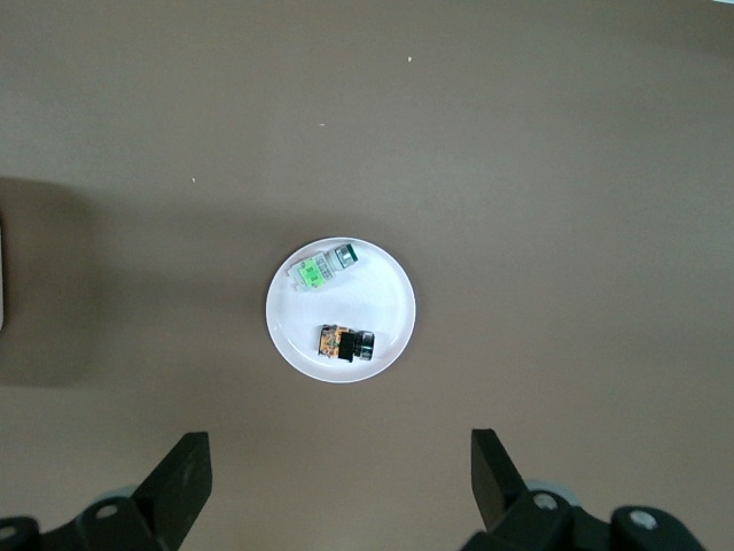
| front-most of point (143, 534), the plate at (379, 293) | point (143, 534) |
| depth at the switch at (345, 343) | 54.6cm |
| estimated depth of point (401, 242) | 55.7cm |
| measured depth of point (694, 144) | 55.4cm |
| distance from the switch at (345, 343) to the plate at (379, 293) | 7.5cm |
